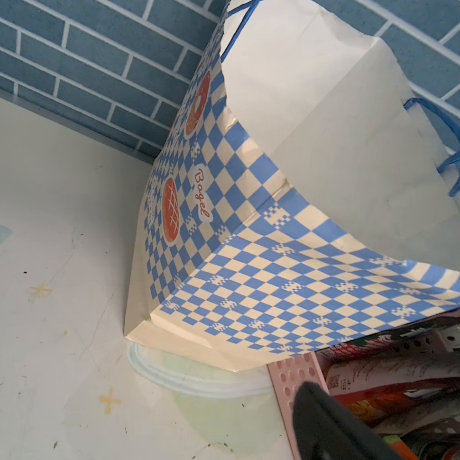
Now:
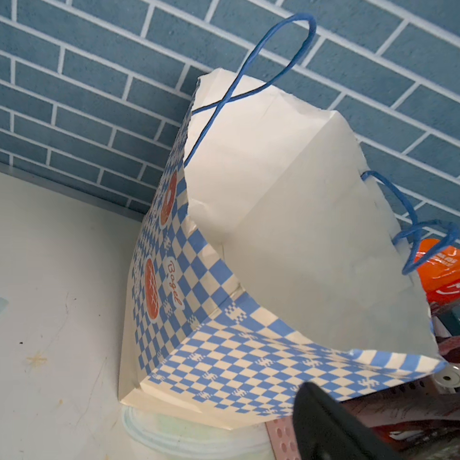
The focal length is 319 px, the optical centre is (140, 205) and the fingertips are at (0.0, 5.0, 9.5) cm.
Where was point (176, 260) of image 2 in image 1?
[206, 166]
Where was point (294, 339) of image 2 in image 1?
[342, 245]
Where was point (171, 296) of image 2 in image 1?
[196, 209]
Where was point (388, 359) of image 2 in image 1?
[440, 276]
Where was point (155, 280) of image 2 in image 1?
[177, 198]
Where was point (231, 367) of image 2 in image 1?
[253, 293]
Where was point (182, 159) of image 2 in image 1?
[217, 55]
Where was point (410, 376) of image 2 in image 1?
[455, 302]
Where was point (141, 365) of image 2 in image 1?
[152, 294]
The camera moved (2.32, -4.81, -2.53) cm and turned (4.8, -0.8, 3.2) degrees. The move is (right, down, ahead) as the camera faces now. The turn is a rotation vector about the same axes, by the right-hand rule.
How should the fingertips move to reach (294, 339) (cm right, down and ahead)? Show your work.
Same point in image 1: (342, 245)
Lens distortion: small, but non-square pixels can throw off triangulation
Estimated depth ≈ 19.2 cm
Right of the camera ≈ 9.3 cm
Down from the camera ≈ 7.5 cm
From the fingertips = (right, down, depth) - fingertips = (9.3, 7.5, 19.2) - (0.0, 5.0, 9.5) = (9.3, 2.5, 9.7) cm
Would closing now pinch that exact spot? no
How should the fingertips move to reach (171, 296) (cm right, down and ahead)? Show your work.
Same point in image 1: (196, 209)
Lens distortion: small, but non-square pixels can throw off triangulation
Estimated depth ≈ 24.6 cm
Right of the camera ≈ 2.4 cm
Down from the camera ≈ 6.5 cm
From the fingertips = (right, down, depth) - fingertips = (2.4, 6.5, 24.6) - (0.0, 5.0, 9.5) = (2.4, 1.5, 15.1) cm
Would closing now pinch that exact spot? no
